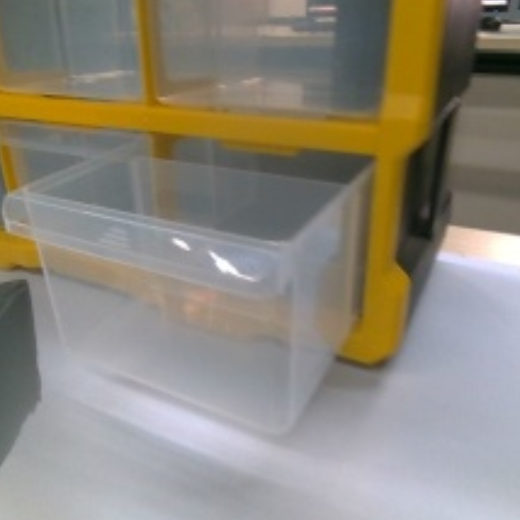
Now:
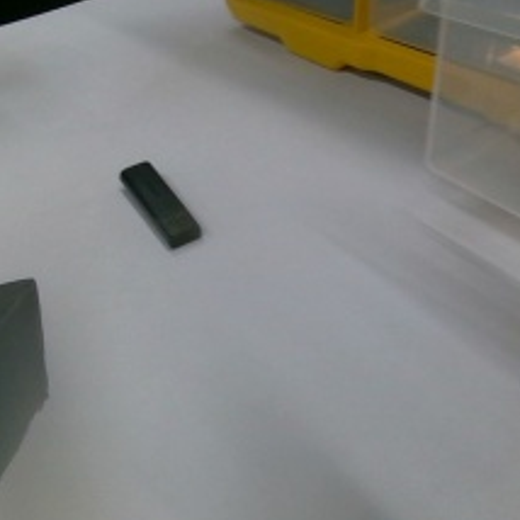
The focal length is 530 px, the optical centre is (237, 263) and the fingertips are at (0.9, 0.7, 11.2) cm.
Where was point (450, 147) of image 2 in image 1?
[86, 330]
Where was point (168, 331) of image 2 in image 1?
out of view
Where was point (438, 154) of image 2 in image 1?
[74, 339]
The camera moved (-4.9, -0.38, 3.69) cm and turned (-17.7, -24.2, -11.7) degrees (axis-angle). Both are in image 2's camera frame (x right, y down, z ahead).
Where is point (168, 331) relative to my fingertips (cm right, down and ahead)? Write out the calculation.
Same point in image 1: out of view, so can't triangulate
Depth ≈ 20.1 cm
Right of the camera = (x − centre x) × depth ÷ focal length = (168 − 237) × 20.1 ÷ 530 = -2.6 cm
Down from the camera = (y − centre y) × depth ÷ focal length = (331 − 263) × 20.1 ÷ 530 = 2.6 cm
From the fingertips = (right, down, depth) − fingertips = (-2.6, 2.6, 20.1) − (0.9, 0.7, 11.2) = (-3.5, 1.9, 8.9) cm
Between the fingers? no
